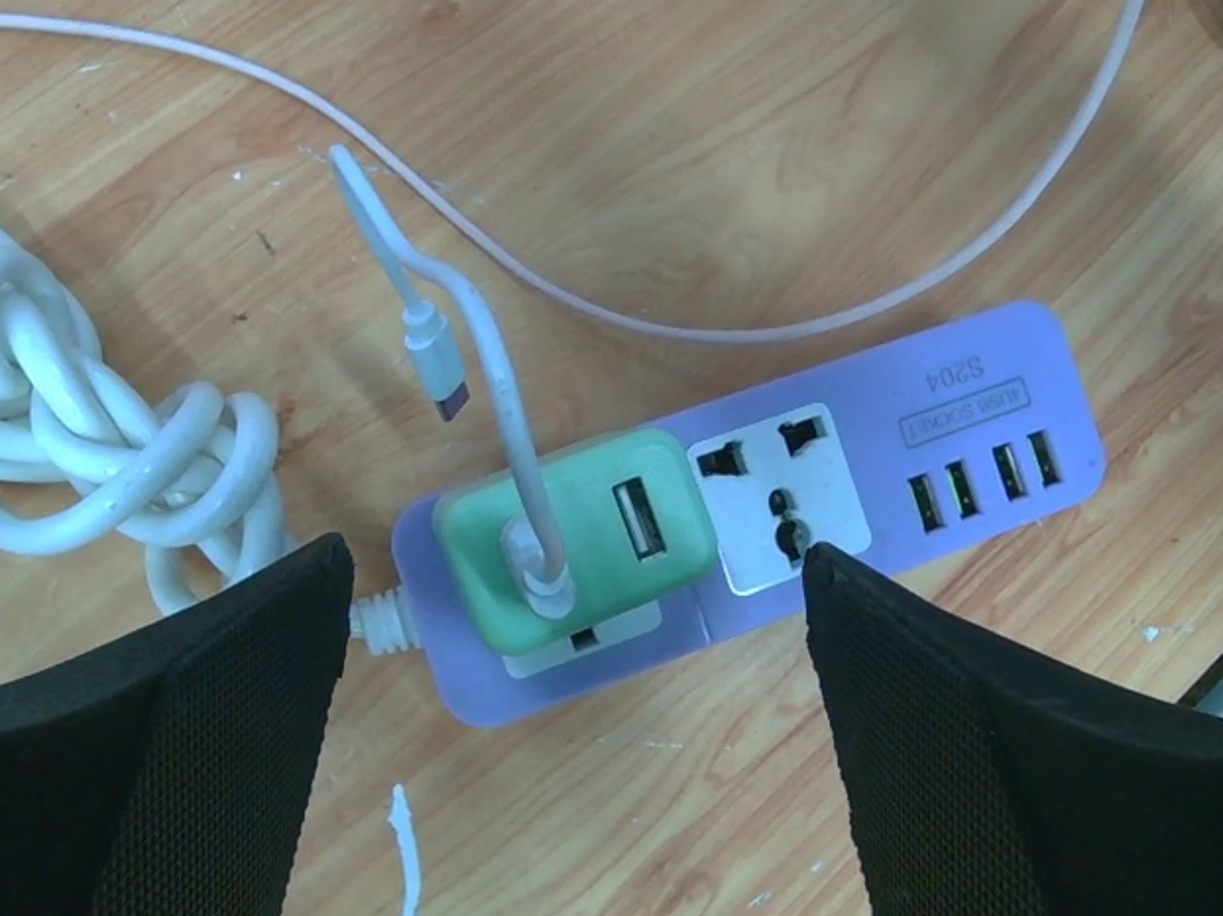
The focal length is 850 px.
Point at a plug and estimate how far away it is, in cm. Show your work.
Position in the image: (634, 521)
Edge pixels: (546, 456), (610, 620)
Size in pixels = sqrt((610 - 546)**2 + (620 - 456)**2) = 176 px
Real size ~ 2.7 cm
Depth = focal length * real size / size in pixels = 850 * 2.7 / 176 = 13.0 cm
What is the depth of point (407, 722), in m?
0.20
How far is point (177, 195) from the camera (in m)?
0.19
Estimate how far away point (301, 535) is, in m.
0.20
